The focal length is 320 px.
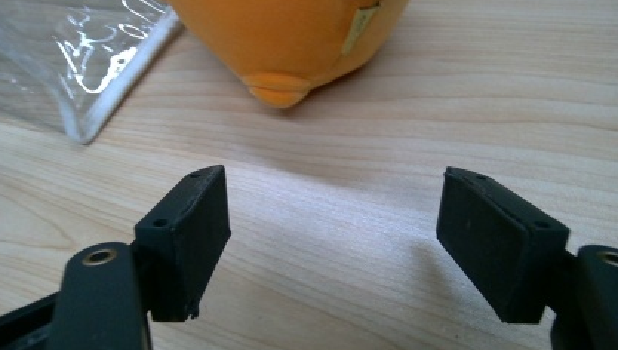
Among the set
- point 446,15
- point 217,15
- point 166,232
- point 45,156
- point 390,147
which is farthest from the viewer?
point 446,15

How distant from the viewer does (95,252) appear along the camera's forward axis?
0.062 m

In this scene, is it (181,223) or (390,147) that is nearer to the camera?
(181,223)

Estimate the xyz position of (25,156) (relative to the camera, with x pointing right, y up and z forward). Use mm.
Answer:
(-144, 9, 162)

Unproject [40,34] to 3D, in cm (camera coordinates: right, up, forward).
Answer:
(-18.6, 9.7, 22.1)

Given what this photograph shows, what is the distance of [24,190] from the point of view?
0.151m

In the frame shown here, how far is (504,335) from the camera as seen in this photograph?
98 millimetres

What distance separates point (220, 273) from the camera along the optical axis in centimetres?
11.8

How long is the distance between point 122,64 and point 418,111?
17.2cm

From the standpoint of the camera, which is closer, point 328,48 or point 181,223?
point 181,223

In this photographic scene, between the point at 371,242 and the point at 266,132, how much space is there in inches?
2.77

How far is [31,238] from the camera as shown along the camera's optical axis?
0.136 meters

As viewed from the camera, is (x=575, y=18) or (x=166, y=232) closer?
(x=166, y=232)

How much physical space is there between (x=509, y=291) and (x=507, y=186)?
6.8 cm

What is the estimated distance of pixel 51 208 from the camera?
0.143 metres

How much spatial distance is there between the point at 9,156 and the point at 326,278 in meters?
0.174

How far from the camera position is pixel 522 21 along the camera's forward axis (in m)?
0.173

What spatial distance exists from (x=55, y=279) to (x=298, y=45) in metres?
0.130

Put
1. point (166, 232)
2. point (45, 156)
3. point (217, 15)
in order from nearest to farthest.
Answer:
point (166, 232) → point (217, 15) → point (45, 156)

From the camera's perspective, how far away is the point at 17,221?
0.141 m

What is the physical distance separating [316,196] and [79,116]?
0.124m

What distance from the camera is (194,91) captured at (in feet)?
0.568

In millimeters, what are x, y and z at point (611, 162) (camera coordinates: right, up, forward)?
(117, 5, 125)
